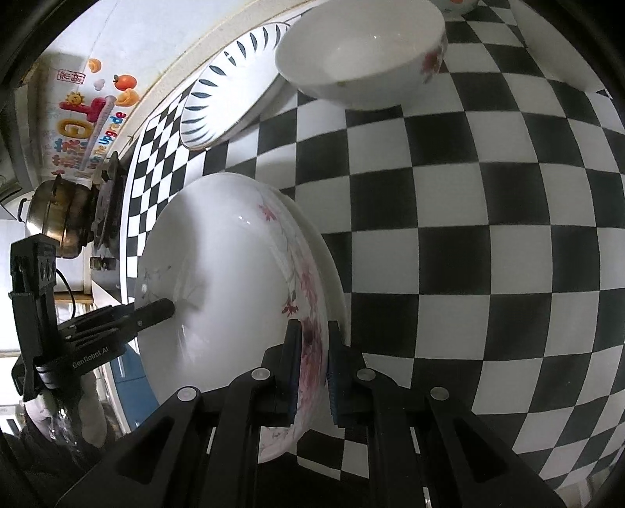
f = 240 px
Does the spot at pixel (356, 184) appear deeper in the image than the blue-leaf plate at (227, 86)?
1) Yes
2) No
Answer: 2) No
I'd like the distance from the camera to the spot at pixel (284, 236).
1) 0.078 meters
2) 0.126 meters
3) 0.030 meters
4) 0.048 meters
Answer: 2) 0.126 meters
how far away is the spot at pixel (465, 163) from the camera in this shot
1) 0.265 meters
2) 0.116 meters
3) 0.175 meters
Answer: 2) 0.116 meters
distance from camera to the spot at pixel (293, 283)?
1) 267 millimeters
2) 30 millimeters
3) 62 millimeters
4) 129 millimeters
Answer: 4) 129 millimeters
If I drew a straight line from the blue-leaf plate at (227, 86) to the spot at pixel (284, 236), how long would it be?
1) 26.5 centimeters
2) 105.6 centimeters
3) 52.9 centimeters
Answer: 1) 26.5 centimeters
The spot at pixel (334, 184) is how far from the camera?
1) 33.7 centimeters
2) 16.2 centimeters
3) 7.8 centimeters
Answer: 2) 16.2 centimeters
